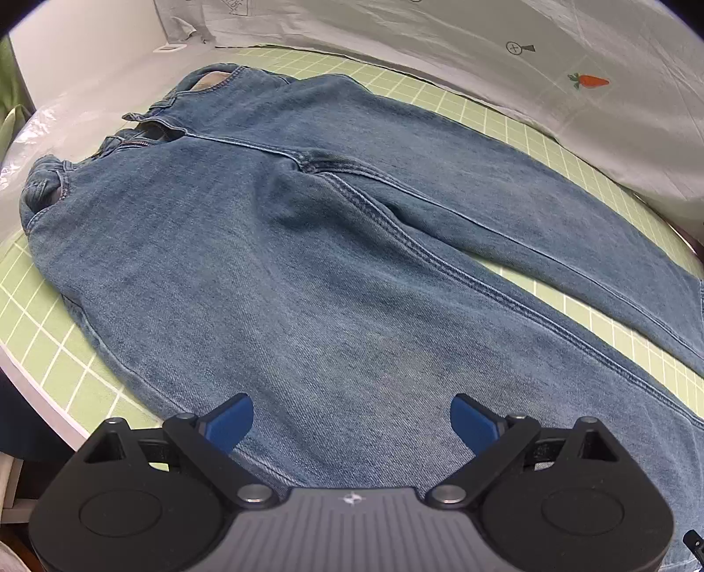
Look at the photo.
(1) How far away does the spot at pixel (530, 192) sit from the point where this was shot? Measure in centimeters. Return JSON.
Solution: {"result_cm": 33.6}
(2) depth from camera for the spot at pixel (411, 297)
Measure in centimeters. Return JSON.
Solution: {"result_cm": 22.9}
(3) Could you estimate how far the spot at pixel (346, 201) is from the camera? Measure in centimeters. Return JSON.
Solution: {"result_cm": 23.4}
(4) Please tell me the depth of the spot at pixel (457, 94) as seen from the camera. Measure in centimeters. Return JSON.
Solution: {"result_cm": 46.3}
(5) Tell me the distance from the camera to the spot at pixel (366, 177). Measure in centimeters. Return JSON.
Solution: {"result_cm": 25.8}
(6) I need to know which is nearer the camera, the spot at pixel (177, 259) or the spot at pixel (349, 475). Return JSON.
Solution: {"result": "spot at pixel (349, 475)"}
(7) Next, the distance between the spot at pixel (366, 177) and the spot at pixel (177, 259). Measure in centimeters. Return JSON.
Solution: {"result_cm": 16.4}
